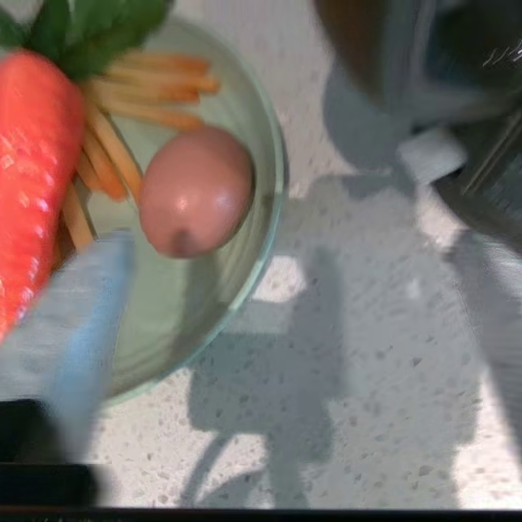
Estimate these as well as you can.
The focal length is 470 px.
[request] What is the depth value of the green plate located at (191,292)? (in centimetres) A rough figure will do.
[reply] Approximately 22cm
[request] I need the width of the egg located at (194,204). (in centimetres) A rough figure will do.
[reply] Approximately 4cm
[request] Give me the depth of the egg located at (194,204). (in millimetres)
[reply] Approximately 185mm
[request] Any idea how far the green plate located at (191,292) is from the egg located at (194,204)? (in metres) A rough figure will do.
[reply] Approximately 0.05m
